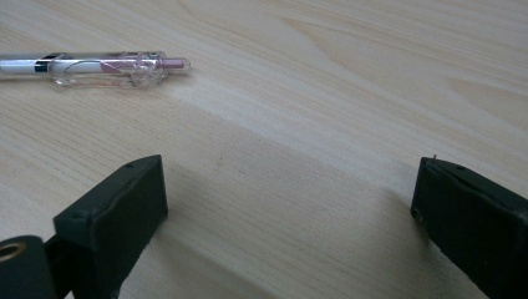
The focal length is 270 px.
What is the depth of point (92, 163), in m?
0.11
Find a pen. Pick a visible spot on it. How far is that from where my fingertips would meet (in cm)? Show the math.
Where the fingertips would meet: at (284, 165), depth ≈ 11.2 cm
Pen: at (125, 70), depth ≈ 11.8 cm
Ahead = object depth - fingertip depth = 11.8 - 11.2 = 0.6 cm
Right of the fingertips ≈ -7.0 cm
Down from the fingertips ≈ -4.1 cm
Total distance = √(ahead² + right² + down²) = √(0.6² + (-7.0)² + (-4.1)²) = 8.1 cm
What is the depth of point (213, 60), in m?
0.13
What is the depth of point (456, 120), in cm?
11.6
